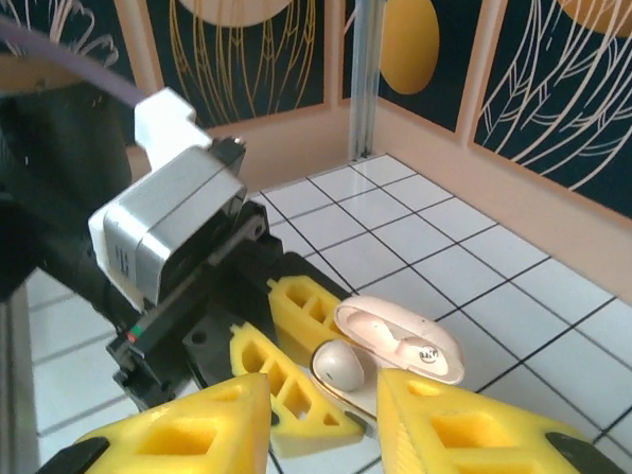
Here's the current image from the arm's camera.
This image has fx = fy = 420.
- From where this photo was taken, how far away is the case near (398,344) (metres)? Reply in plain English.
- Close to 0.16 meters.
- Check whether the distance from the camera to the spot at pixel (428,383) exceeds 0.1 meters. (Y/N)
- N.
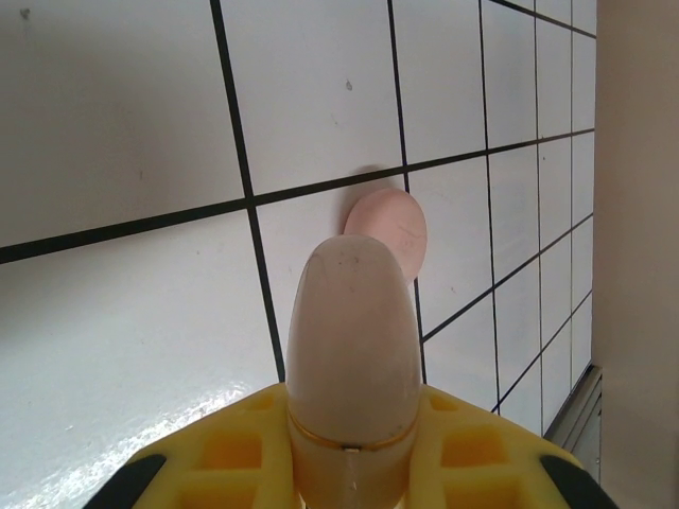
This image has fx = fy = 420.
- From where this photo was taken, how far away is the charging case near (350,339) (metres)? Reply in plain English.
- Close to 0.06 meters.
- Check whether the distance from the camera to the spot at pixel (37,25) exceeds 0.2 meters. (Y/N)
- N.
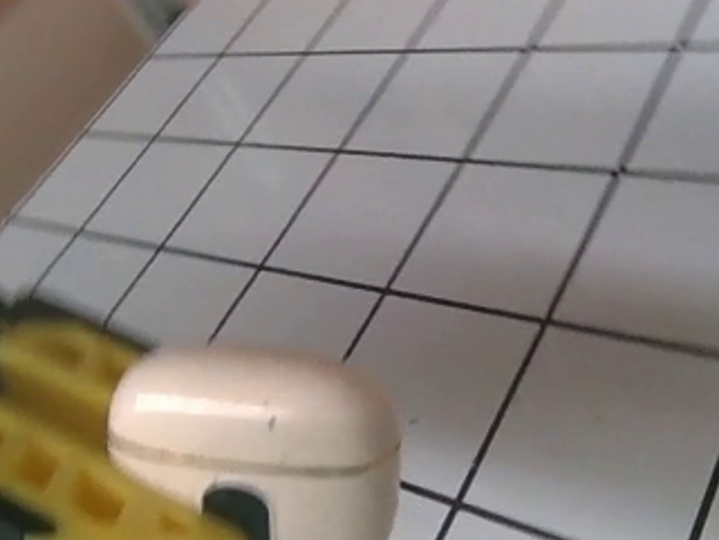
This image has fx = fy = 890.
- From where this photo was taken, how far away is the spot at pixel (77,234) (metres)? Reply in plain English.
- Close to 0.68 meters.
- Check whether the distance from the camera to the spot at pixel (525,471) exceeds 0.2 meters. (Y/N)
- Y.
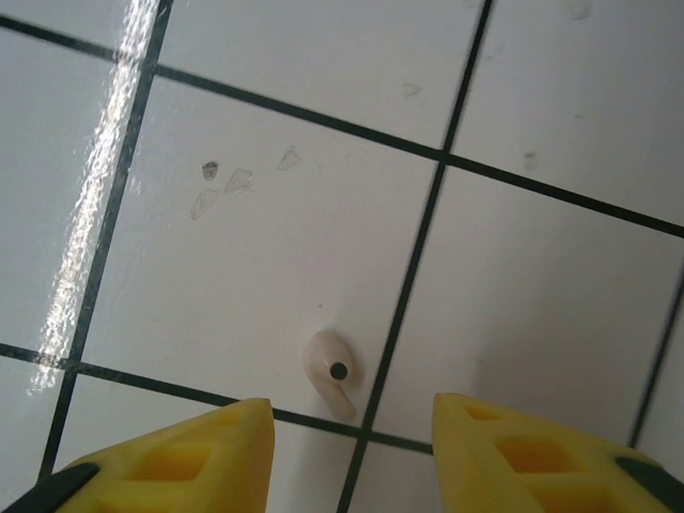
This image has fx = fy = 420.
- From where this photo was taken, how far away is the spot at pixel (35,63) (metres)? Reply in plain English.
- Close to 0.13 meters.
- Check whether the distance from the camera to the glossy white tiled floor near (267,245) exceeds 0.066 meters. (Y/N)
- Y.
